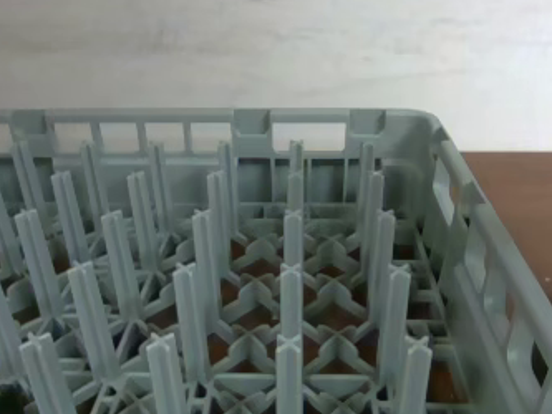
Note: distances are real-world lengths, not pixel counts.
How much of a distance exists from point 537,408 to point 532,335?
0.029 metres

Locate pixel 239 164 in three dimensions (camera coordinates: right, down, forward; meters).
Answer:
(-0.031, -0.036, 0.472)

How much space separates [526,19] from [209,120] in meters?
0.348

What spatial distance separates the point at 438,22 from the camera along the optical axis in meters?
0.554

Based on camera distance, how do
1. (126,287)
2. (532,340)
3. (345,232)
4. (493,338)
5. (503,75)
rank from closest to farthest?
(532,340) < (493,338) < (126,287) < (345,232) < (503,75)

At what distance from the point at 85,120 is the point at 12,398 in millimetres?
402

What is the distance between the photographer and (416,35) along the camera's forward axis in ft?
1.843

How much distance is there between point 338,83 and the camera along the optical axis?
591 millimetres

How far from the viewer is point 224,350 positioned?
33.3 centimetres

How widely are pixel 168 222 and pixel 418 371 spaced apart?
27.8 cm

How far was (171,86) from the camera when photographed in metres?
0.600

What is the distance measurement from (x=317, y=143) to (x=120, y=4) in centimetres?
25.6

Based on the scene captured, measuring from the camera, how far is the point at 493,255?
27.1cm

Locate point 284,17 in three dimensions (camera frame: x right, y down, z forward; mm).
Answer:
(9, -195, 560)

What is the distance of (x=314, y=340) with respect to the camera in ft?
1.095

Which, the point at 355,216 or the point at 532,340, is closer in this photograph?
the point at 532,340

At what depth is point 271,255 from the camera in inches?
16.27

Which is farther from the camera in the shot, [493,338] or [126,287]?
[126,287]

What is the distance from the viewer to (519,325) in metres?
0.238

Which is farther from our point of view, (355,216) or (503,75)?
(503,75)

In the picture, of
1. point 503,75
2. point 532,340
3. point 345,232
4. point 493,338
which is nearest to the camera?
point 532,340

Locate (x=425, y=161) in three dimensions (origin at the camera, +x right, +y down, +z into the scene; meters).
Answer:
(0.120, -0.036, 0.428)

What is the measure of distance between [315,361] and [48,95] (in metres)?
0.461
